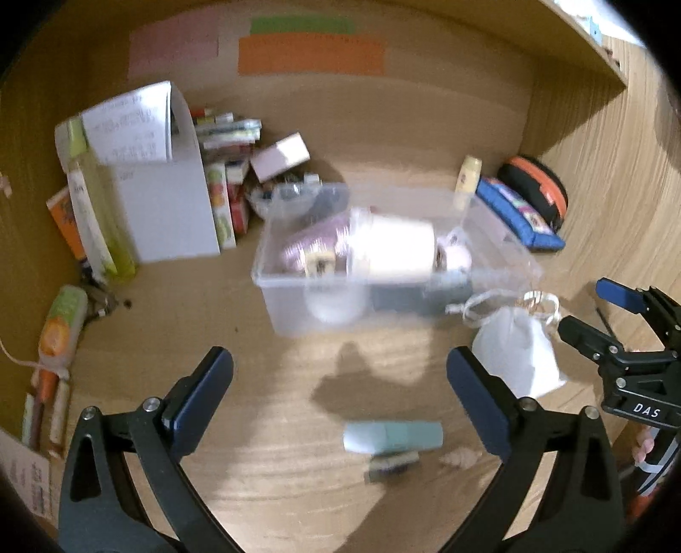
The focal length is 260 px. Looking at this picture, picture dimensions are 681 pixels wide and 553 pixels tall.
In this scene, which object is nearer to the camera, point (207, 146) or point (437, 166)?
point (207, 146)

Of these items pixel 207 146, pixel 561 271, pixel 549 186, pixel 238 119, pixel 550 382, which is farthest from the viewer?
pixel 561 271

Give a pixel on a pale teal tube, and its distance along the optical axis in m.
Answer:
[394, 436], 0.151 m

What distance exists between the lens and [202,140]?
0.230 m

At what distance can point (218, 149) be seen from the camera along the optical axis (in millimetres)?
238

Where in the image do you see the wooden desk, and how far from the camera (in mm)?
[264,426], 163 mm

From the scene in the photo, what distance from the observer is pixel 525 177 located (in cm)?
34.0

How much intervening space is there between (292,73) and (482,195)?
0.362 metres

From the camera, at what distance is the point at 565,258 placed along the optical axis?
13.63 inches

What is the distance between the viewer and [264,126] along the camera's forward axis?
0.322 metres

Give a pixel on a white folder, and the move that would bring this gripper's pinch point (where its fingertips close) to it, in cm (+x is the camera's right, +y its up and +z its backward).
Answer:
(166, 204), offset (-20.0, 11.6, -11.5)

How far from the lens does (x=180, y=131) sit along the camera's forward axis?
0.192 m

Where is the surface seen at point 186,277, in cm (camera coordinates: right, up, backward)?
(-18.0, -0.3, -26.8)

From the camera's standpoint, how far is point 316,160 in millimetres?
376

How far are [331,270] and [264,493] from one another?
6.91 inches

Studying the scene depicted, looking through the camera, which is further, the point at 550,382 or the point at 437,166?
the point at 437,166

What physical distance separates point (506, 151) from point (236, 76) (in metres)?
0.497

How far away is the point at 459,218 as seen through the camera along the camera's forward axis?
13.11 inches

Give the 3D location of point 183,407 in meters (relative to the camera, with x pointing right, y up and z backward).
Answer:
(-0.049, -0.041, -0.064)

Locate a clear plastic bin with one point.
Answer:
(298,306)

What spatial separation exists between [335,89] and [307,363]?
353mm
